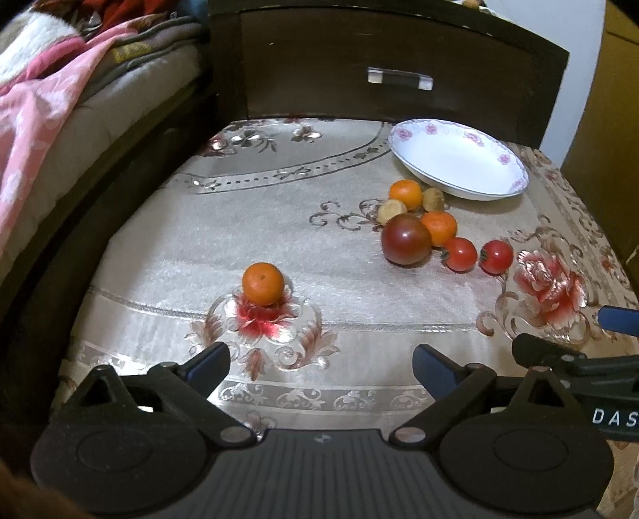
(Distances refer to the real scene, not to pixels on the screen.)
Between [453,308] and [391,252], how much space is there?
0.066m

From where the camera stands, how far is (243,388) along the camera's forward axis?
174 mm

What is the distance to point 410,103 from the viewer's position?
1.203 ft

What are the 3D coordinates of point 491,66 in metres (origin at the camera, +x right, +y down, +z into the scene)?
(0.244, -0.302, 0.293)

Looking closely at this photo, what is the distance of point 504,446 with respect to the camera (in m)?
0.048

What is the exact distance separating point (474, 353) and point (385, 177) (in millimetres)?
215

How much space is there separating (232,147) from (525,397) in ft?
1.302

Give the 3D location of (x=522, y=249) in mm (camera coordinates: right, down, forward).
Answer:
(204, -27, 251)

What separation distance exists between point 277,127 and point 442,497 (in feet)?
1.427

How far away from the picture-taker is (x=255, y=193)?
29.4 cm

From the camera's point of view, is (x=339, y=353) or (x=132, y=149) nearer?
(x=339, y=353)

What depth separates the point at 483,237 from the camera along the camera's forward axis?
26.1 centimetres

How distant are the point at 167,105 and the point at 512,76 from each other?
487mm

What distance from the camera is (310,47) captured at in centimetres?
31.5

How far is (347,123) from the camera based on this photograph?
1.279 ft

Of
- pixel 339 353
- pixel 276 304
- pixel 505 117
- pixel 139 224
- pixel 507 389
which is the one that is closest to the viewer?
pixel 507 389

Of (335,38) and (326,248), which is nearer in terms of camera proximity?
(326,248)

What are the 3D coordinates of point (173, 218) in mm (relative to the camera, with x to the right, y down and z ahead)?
(-145, -57, 262)

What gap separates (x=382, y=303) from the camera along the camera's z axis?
0.217 metres

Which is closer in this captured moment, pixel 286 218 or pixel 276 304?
pixel 276 304

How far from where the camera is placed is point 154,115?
276mm

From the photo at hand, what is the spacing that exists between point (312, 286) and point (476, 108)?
14.86 inches

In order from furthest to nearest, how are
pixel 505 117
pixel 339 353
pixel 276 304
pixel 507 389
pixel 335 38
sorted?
pixel 505 117, pixel 335 38, pixel 276 304, pixel 339 353, pixel 507 389
